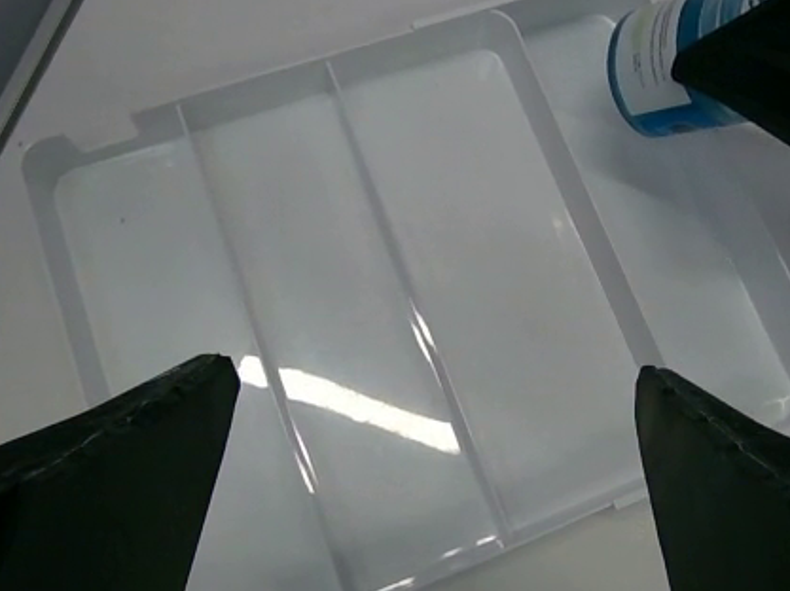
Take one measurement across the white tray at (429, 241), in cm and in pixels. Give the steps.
Physical span ≈ 27.1 cm
Opposite edges: (356, 49), (508, 545)
Span in the image = √((508 − 356)² + (545 − 49)²) = 519 px
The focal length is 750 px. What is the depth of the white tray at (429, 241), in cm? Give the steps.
Depth = focal length × physical span ÷ span in the image = 750 × 27.1 ÷ 519 = 39.2 cm
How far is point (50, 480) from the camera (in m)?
0.085
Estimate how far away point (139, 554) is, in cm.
10.8
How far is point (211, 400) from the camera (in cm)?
13.9
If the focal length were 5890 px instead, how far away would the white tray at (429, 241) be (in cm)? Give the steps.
Depth = focal length × physical span ÷ span in the image = 5890 × 27.1 ÷ 519 = 307.6 cm
